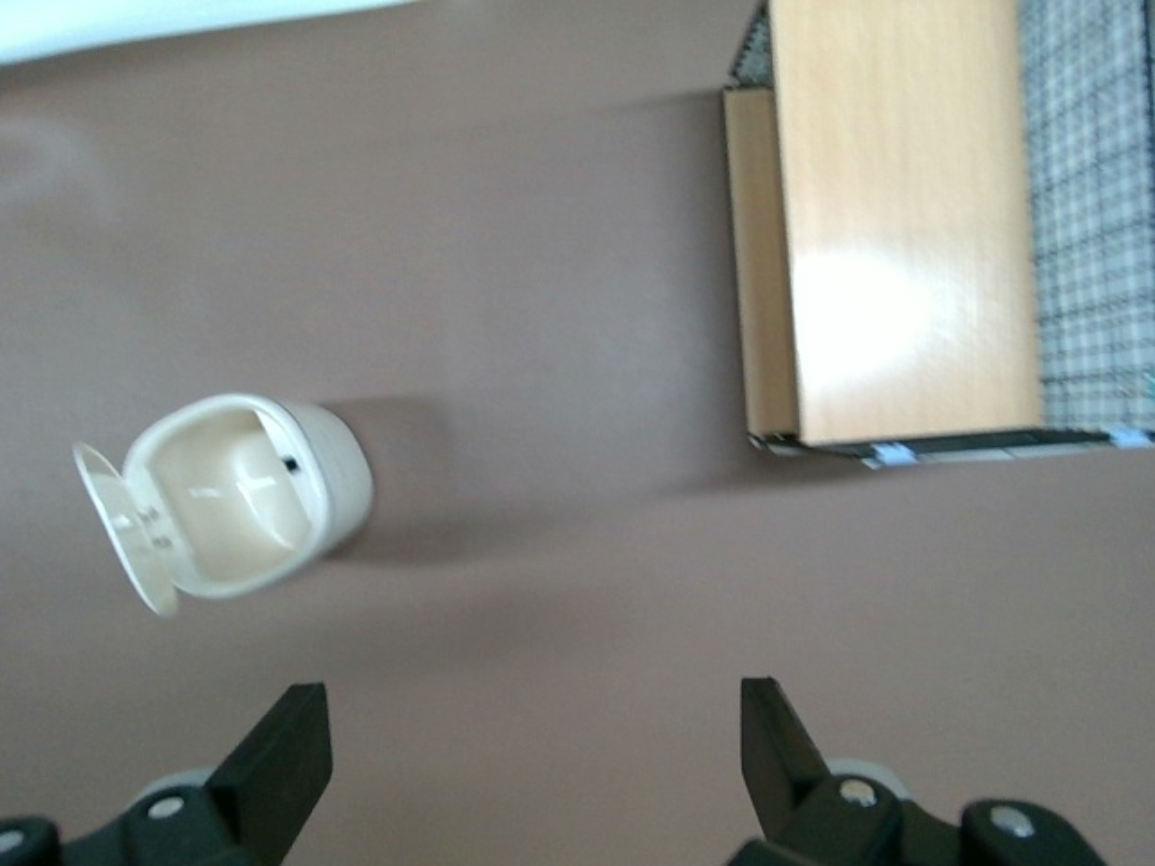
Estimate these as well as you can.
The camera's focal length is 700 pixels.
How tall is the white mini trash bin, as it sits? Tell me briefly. It's 0.166 m tall.
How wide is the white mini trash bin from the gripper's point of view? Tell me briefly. 0.137 m or so.
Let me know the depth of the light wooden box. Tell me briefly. It's roughly 0.441 m from the lens.
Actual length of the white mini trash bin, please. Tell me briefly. Around 0.194 m, longest side.
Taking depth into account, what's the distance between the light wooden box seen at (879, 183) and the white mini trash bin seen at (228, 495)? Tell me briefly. About 0.537 m, straight-line.
